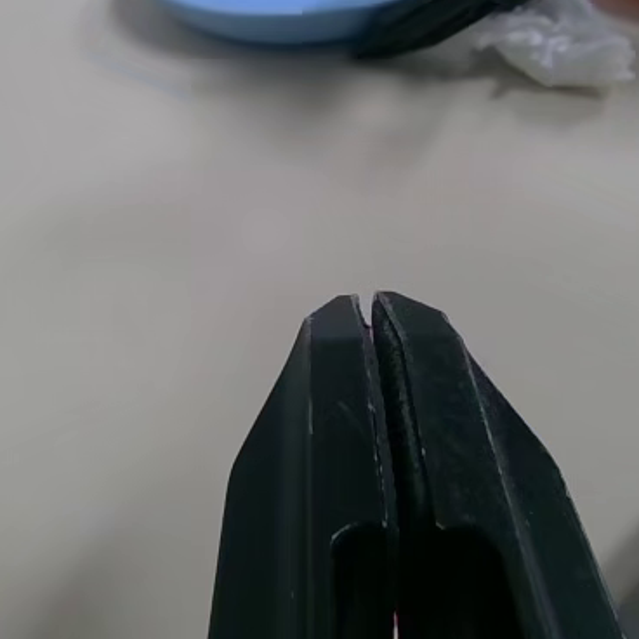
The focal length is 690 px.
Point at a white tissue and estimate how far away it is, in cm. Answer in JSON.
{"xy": [558, 40], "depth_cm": 28.7}
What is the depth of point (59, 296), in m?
0.230
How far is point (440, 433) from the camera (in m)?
0.065
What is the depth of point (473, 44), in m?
0.321
